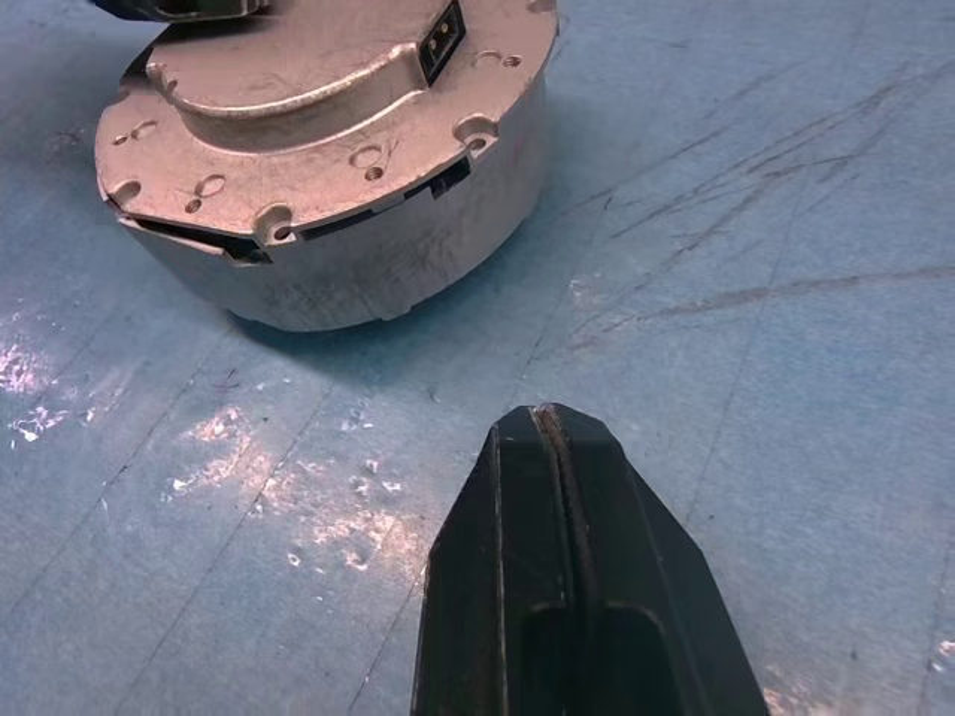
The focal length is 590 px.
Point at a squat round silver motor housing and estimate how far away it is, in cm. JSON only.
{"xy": [320, 160], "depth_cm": 10.6}
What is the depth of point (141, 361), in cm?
14.0
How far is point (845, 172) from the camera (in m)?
0.13
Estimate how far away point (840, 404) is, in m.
0.10
